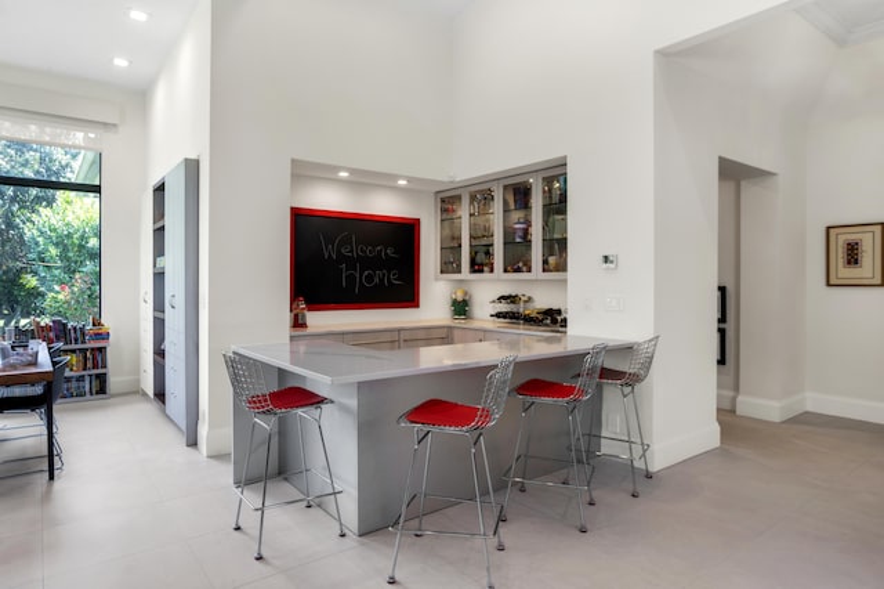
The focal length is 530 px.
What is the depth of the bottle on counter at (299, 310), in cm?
487.5
